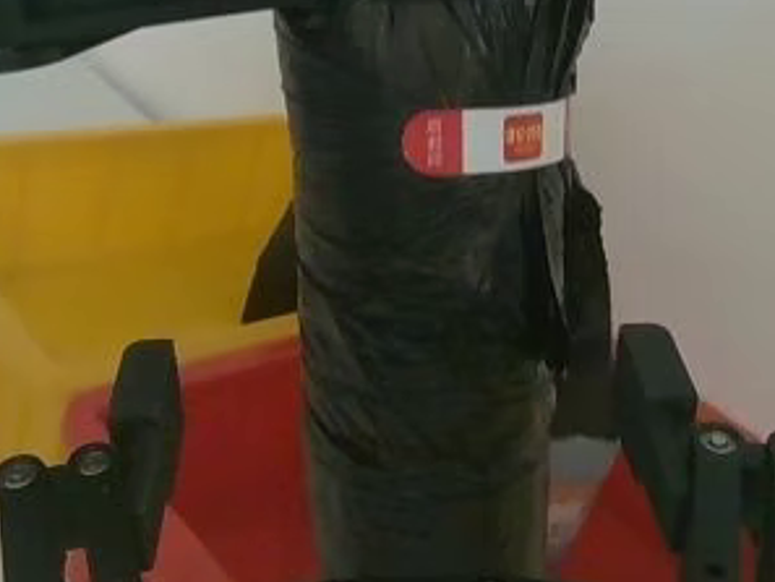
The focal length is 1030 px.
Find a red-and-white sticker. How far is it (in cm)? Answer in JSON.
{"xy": [476, 139], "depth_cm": 14.8}
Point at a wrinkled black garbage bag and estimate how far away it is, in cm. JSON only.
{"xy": [452, 296], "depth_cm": 15.6}
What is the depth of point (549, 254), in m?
0.161
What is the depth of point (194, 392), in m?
0.347
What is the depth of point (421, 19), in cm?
14.4
